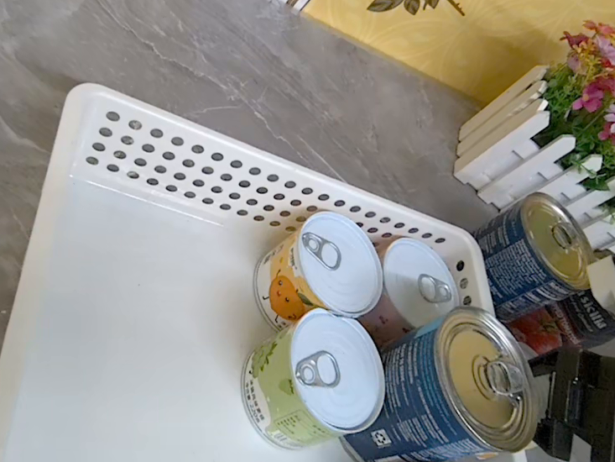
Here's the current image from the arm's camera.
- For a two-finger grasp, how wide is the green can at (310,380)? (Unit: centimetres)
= 9.5
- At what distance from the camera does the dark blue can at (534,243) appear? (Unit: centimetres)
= 45.9
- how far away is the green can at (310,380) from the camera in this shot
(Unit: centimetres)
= 35.0
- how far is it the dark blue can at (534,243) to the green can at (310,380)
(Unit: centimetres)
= 23.6
